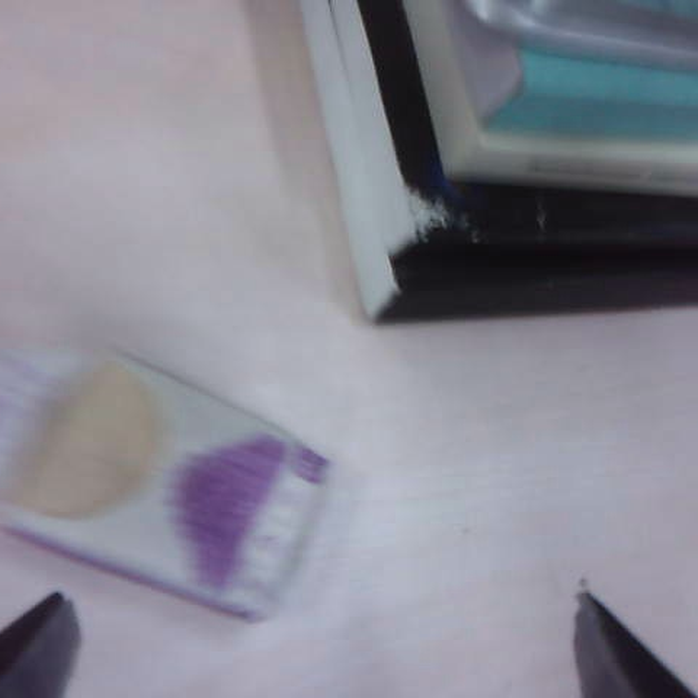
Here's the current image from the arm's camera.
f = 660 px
[INFO] the packet range from camera (mm): 184
[INFO] gripper lateral delta to the packet (mm; count left as positive): +59
